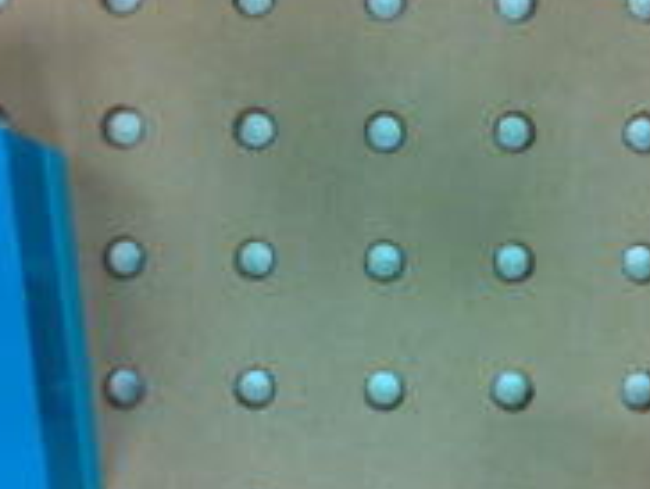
distance from camera to point (366, 51)?
(A) 14 in
(B) 23 in
(C) 8 in
(D) 5 in

C

the depth at point (587, 348)?
(A) 14 in
(B) 8 in

B

Tell me the distance between the camera and point (98, 401).
(A) 8 in
(B) 5 in
(C) 14 in
(D) 3 in

A

